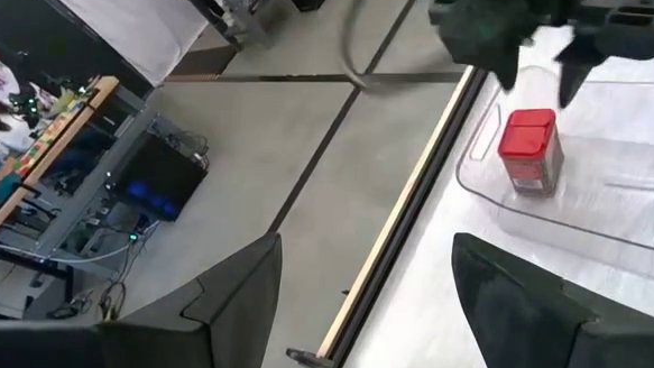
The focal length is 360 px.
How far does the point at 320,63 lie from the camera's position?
2855 mm

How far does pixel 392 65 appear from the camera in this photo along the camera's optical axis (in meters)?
2.30

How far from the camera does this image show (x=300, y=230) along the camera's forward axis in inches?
76.63

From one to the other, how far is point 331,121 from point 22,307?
10.407ft

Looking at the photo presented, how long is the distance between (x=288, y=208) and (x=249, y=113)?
128.1cm

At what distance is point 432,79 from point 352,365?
6.014 feet

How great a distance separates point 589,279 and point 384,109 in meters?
1.83

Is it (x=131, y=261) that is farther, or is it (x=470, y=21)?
(x=131, y=261)

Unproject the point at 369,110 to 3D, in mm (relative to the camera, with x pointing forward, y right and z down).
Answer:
(2175, 257, -439)

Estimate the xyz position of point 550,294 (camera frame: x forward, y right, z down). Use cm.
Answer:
(6.6, 4.2, 2.1)

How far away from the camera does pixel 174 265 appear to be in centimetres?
248.2

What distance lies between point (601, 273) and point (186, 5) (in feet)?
17.31

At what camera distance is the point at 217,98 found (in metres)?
3.64

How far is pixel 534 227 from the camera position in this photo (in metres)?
0.41

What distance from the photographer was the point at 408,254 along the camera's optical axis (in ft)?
1.60

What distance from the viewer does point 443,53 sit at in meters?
2.07

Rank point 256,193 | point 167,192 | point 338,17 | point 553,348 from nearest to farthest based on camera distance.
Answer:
point 553,348, point 256,193, point 167,192, point 338,17

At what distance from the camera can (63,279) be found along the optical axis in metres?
3.03

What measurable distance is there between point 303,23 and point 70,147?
2213 mm

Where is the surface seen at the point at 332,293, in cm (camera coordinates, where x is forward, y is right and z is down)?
(159.5, 2.6, 48.2)

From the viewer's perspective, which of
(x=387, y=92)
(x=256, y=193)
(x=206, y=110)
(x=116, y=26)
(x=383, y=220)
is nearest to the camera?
(x=383, y=220)

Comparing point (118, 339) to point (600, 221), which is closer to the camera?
point (118, 339)

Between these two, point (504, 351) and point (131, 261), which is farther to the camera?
point (131, 261)
